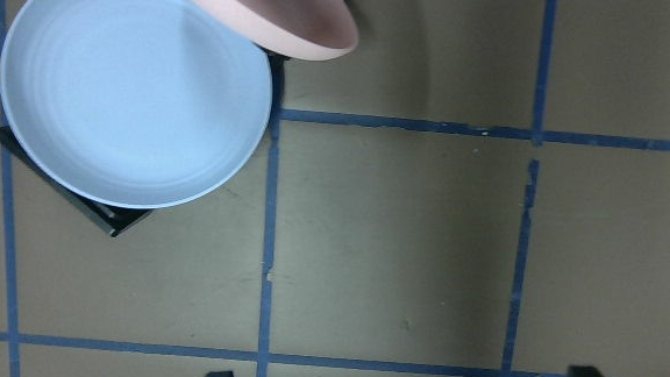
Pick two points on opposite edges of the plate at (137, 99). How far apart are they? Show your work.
Actual size ~ 19.8 cm
Edges: (21, 9), (233, 172)
Apparent size = sqrt((233 - 21)**2 + (172 - 9)**2) = 267 px
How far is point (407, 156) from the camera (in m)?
0.50
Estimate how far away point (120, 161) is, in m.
0.46
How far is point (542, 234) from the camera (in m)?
0.52
